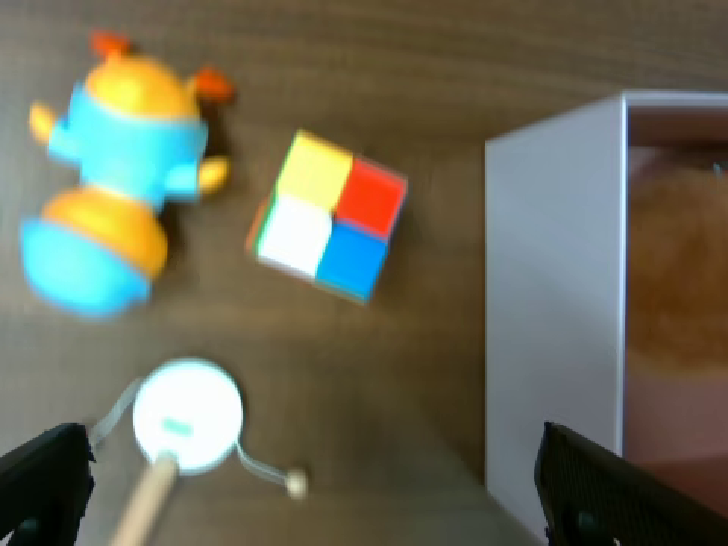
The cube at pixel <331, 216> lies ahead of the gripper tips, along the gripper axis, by 4.5 in.
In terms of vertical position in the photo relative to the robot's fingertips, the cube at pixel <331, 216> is further up.
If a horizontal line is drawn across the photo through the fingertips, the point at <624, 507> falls below it.
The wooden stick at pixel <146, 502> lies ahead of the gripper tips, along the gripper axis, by 3.3 in.
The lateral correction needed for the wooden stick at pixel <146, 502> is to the left.
